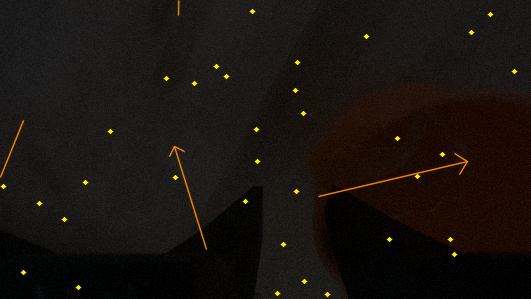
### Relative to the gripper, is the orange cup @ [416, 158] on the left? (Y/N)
N

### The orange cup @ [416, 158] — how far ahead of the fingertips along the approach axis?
2.0 centimeters

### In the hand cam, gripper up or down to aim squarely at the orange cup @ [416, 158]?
up

